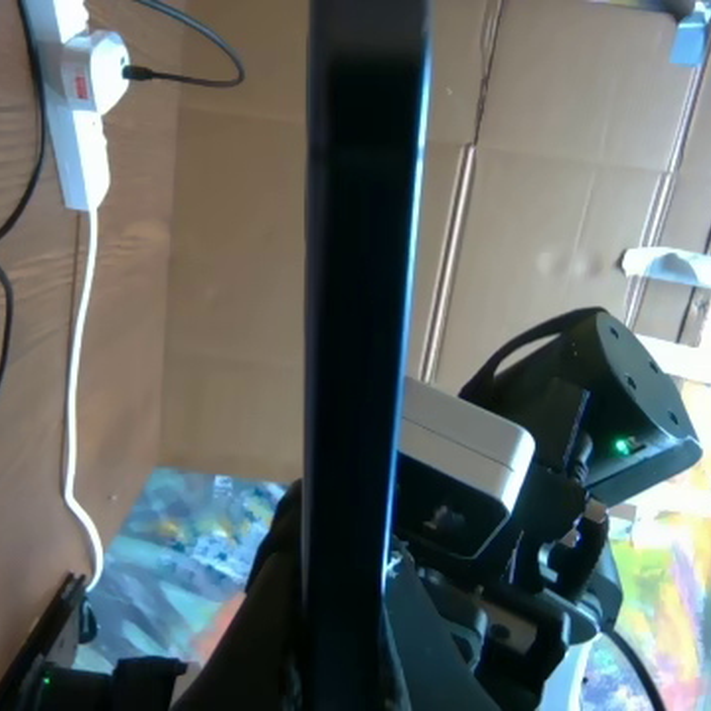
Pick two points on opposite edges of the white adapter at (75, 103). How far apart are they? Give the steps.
Actual span ≈ 5.9 cm
Edge pixels: (46, 109), (120, 95)
Apparent span = √((120 - 46)² + (109 - 95)²) = 75 px
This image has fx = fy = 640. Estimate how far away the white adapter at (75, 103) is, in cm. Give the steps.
Depth = focal length × actual span / apparent span = 640 × 5.9 / 75 = 50.3 cm
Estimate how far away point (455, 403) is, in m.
0.168
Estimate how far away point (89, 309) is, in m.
0.676
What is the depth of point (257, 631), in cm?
6.9
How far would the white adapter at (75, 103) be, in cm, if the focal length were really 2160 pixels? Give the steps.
Depth = focal length × actual span / apparent span = 2160 × 5.9 / 75 = 169.9 cm
